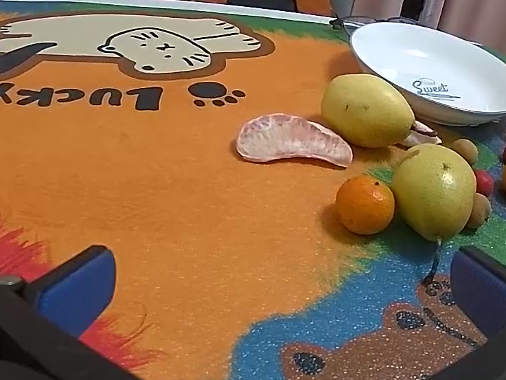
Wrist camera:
**Question:** Report the depth value at the white plate.
A: 156 millimeters
B: 580 millimeters
C: 375 millimeters
D: 242 millimeters
**Answer:** B

**Question:** Is the breadth of the yellow fruit at (364,108) smaller than 30 millimeters?
A: No
B: Yes
**Answer:** A

**Question:** What does the small orange at (364,198) measure across?
A: 25 millimeters
B: 41 millimeters
**Answer:** B

**Question:** What distance separates the small orange at (364,198) from the camera?
A: 344 millimeters
B: 159 millimeters
C: 1607 millimeters
D: 744 millimeters
**Answer:** A

**Question:** Range to the yellow fruit at (364,108)?
A: 246 millimeters
B: 145 millimeters
C: 86 millimeters
D: 417 millimeters
**Answer:** D

